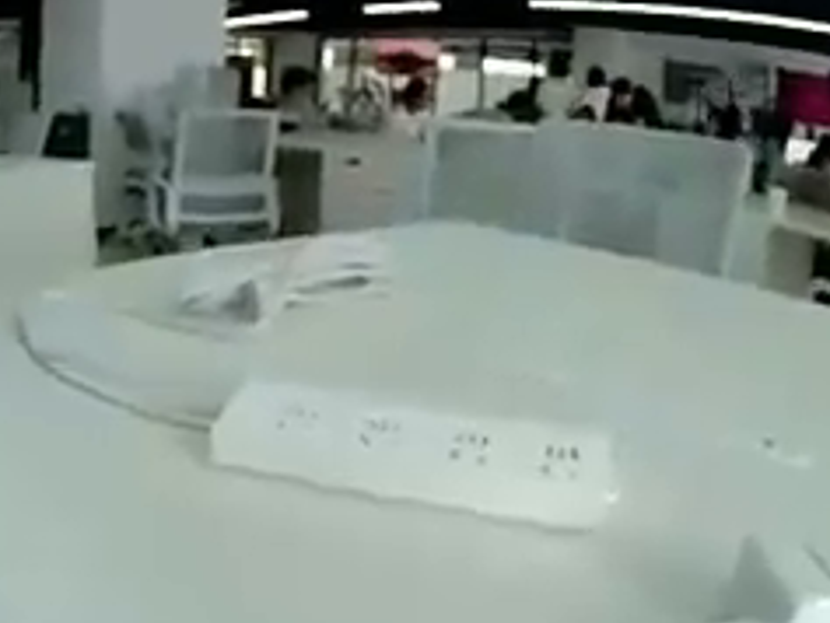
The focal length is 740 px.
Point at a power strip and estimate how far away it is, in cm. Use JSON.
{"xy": [415, 453], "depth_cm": 35.1}
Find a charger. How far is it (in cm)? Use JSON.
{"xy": [789, 596], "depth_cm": 23.5}
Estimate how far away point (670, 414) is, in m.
0.481
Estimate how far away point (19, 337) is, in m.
0.570
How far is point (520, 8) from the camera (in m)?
4.849
